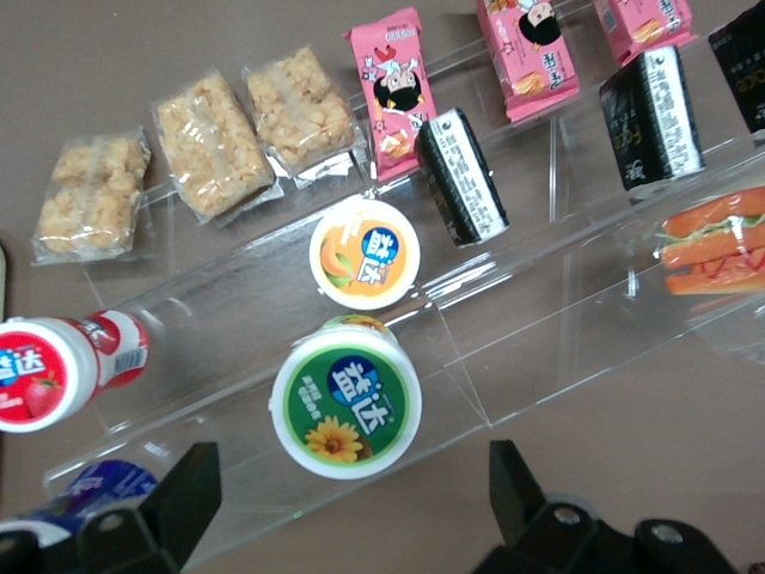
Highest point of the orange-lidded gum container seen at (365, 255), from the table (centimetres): 17.2
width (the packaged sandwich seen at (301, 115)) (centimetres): 7.0
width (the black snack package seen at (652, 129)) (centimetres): 4.8
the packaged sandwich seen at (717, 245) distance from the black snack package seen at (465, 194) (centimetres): 12.7
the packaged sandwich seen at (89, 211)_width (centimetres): 6.6
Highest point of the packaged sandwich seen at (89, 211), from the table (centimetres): 5.9
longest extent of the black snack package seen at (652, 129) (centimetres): 7.0
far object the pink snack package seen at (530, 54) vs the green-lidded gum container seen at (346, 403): pink snack package
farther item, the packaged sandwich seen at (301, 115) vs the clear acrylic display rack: clear acrylic display rack
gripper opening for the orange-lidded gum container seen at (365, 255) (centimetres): 5.3
